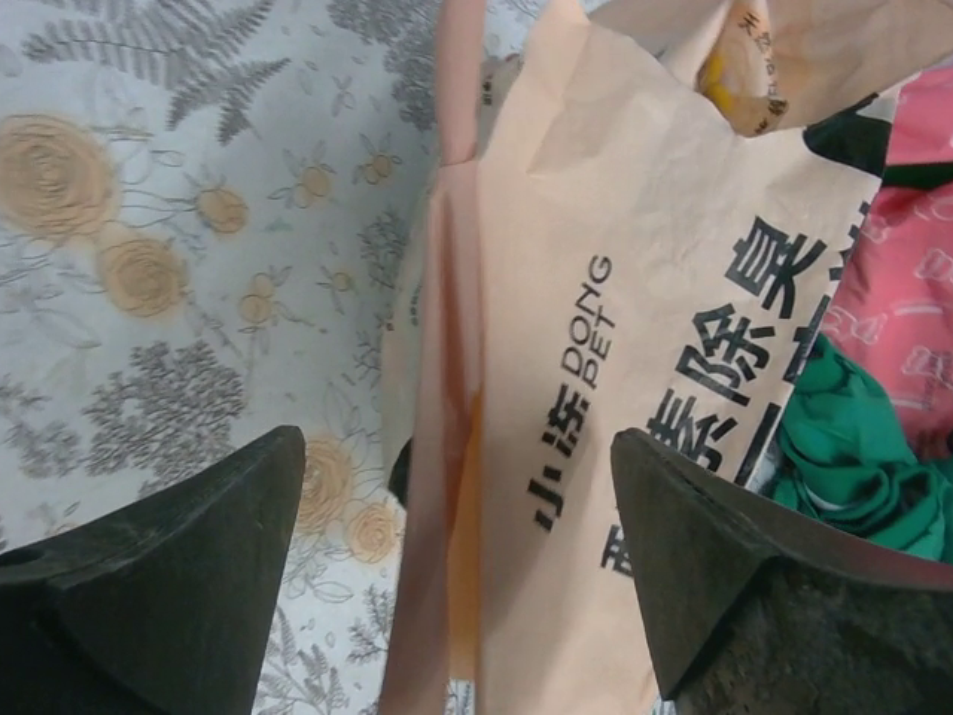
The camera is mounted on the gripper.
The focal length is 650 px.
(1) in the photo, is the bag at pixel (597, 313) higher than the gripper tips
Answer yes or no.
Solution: Yes.
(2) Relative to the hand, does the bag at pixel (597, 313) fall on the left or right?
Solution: Right, as far as I can tell.
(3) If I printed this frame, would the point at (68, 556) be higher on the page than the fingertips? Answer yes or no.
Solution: No.
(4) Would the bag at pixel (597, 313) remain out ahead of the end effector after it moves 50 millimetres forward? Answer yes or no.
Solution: no
